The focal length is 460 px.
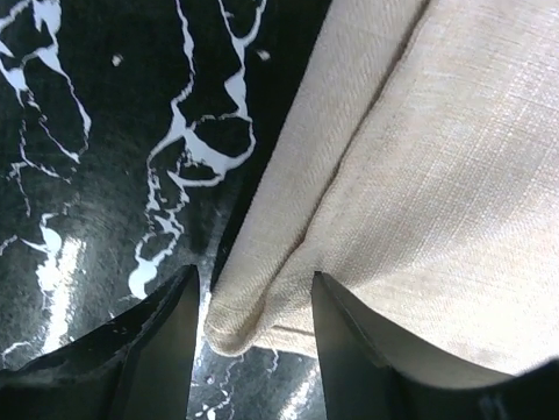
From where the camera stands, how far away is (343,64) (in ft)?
0.39

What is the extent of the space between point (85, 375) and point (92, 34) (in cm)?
9.0

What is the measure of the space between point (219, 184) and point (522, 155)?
89 mm

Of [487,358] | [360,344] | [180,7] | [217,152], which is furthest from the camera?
[487,358]

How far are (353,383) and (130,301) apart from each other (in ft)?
0.34

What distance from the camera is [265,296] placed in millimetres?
156

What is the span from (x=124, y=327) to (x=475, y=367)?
6.9 centimetres

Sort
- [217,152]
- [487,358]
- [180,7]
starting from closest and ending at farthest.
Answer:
[180,7] → [217,152] → [487,358]

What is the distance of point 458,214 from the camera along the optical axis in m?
0.14

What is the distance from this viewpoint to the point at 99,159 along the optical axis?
136mm

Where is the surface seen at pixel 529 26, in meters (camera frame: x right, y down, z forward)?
(0.062, -0.046, 0.118)

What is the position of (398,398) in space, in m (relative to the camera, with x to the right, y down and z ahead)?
(0.016, 0.026, 0.062)

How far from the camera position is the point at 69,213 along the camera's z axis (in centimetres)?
14.5

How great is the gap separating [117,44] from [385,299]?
4.63 inches

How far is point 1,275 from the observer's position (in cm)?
15.8

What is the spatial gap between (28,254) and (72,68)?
7.0cm

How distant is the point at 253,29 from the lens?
118 mm

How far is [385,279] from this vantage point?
0.16 metres

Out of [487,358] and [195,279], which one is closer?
[195,279]

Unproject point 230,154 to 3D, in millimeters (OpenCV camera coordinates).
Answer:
(-15, -17, 136)

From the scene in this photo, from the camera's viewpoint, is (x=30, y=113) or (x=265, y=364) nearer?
(x=30, y=113)

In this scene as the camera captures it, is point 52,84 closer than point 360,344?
No

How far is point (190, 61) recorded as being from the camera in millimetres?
122
